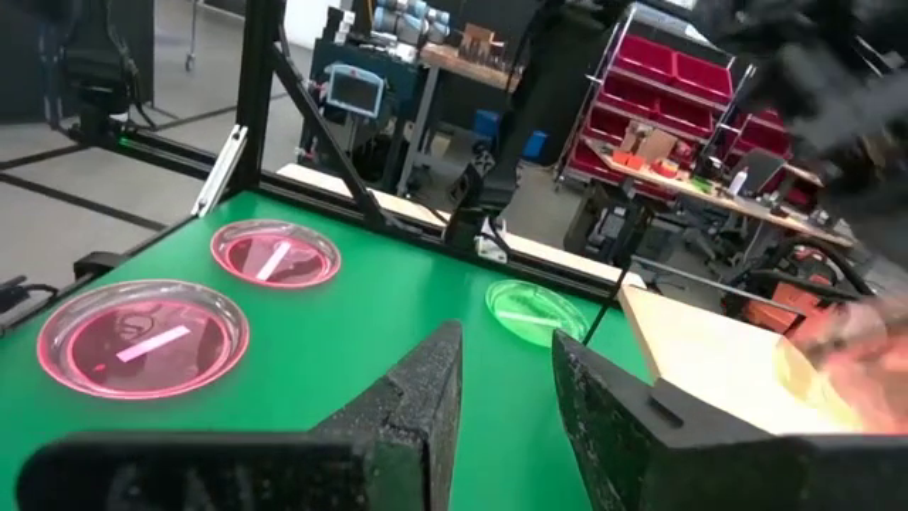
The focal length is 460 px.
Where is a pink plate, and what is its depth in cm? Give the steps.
Position in the image: (273, 253)
Endpoints: (213, 254), (339, 254)
Size in the image = 339 - 213 = 126 px
Real size ≈ 15.2 cm
Depth = focal length · real size / size in the image = 460 · 15.2 / 126 = 55.5 cm
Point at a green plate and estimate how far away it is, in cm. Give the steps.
Position in the image: (531, 311)
Endpoints: (489, 291), (582, 338)
Size in the image = √((582 - 489)² + (338 - 291)²) = 104 px
Real size ≈ 14.6 cm
Depth = focal length · real size / size in the image = 460 · 14.6 / 104 = 64.6 cm
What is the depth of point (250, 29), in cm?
61.4
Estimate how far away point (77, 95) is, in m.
0.68
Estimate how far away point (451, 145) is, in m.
3.48
